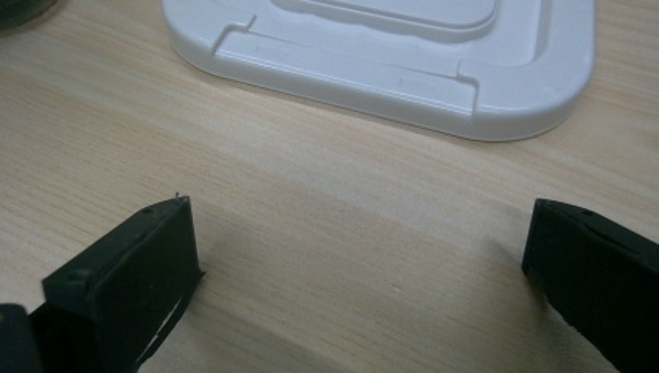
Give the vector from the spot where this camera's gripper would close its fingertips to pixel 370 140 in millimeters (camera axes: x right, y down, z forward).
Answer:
(6, -22, 4)

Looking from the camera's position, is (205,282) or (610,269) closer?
(610,269)

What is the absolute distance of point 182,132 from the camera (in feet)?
0.39

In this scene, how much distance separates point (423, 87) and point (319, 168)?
4.4cm

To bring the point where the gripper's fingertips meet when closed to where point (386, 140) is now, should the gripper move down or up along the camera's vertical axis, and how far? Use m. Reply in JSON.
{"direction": "up", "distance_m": 0.022}

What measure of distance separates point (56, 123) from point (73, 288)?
0.10 metres

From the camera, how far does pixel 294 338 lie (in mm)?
88

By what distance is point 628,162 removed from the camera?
0.368 feet

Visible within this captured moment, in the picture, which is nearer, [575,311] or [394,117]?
[575,311]

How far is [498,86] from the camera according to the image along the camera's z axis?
111 mm

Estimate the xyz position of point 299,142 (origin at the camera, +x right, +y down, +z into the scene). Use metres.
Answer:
(-0.010, -0.015, 0.117)

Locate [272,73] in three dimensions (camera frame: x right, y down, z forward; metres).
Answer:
(-0.020, -0.040, 0.121)

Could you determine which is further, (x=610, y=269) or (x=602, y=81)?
(x=602, y=81)

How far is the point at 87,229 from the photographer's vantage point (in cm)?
10.3

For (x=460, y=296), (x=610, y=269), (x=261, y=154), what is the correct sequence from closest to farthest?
(x=610, y=269) → (x=460, y=296) → (x=261, y=154)

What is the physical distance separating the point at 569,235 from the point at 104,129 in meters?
0.14

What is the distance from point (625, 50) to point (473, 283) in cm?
12.2

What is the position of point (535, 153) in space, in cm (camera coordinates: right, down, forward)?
(7.0, -1.1, 11.4)

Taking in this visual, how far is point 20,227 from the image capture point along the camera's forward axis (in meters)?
0.10

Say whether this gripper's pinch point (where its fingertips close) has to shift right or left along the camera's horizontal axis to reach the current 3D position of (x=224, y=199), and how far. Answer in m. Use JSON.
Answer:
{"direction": "left", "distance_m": 0.042}

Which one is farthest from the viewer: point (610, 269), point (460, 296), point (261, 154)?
point (261, 154)

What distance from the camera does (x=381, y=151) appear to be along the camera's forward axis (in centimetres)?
11.5

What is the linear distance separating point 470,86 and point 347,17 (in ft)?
0.18

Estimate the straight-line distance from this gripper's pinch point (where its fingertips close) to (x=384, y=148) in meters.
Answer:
0.02

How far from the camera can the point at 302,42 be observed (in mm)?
127

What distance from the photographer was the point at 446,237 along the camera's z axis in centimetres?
10.1

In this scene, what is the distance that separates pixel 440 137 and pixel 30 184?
13.8cm
